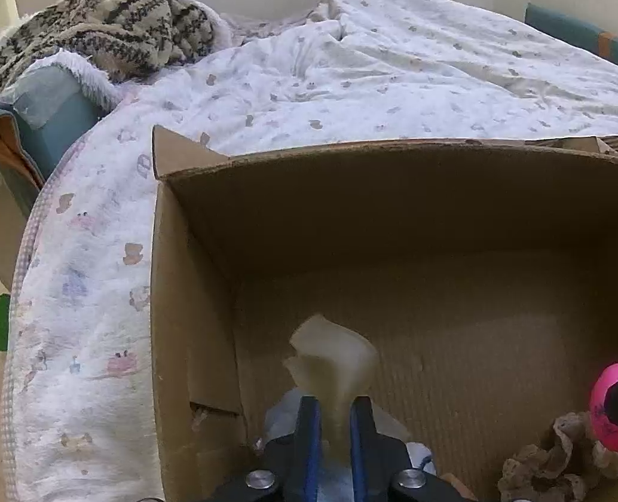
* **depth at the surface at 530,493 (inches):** 5.7
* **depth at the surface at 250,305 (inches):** 8.6
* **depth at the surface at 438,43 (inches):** 37.3
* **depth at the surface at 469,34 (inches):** 36.8
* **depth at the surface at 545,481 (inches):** 5.9
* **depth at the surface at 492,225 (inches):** 7.6
